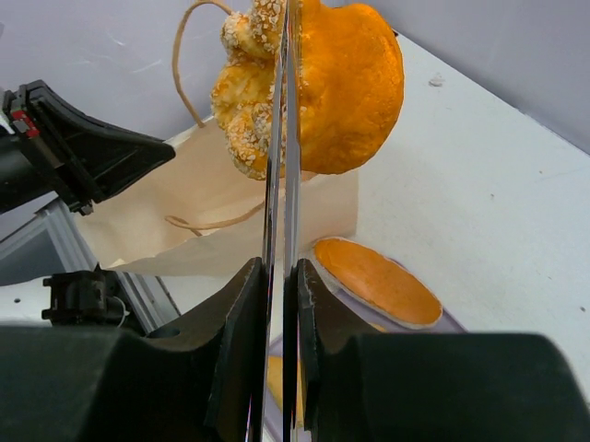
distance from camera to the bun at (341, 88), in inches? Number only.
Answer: 7.9
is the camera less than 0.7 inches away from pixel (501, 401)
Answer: No
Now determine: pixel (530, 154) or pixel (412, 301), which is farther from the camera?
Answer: pixel (530, 154)
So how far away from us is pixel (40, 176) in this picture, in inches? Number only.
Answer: 11.2
